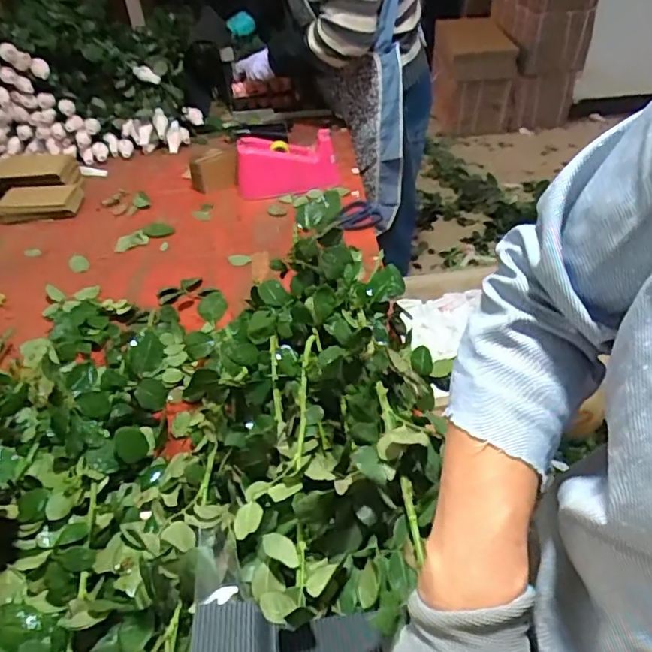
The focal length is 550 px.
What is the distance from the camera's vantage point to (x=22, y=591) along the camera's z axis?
55.2cm

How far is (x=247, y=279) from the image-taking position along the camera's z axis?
39.20 inches

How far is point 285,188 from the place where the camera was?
3.824 feet

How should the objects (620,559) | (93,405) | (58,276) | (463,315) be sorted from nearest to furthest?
(620,559) < (93,405) < (58,276) < (463,315)

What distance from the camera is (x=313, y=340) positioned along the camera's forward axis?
2.079 feet

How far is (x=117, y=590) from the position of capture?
567 mm

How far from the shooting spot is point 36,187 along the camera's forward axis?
1163mm

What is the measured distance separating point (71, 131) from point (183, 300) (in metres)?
0.668

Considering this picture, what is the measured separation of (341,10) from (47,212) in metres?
0.752

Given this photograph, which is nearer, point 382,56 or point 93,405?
point 93,405

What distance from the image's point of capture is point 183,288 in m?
0.934

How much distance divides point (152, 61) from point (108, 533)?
1.275m

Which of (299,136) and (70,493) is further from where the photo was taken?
(299,136)

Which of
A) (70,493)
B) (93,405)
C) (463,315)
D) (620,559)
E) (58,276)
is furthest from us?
(463,315)

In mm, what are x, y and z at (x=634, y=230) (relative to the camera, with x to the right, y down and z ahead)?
(158, -49, 282)

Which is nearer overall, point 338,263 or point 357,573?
point 357,573

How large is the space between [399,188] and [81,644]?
4.278ft

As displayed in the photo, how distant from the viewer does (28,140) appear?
1.288 meters

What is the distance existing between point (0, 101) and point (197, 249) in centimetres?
63.7

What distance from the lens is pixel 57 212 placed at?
114.2 cm

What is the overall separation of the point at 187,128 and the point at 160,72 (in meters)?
0.180

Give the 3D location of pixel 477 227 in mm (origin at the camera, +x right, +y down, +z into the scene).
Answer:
(704, -459, 2562)

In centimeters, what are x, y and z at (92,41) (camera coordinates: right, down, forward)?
(-62.5, -75.9, 147.0)
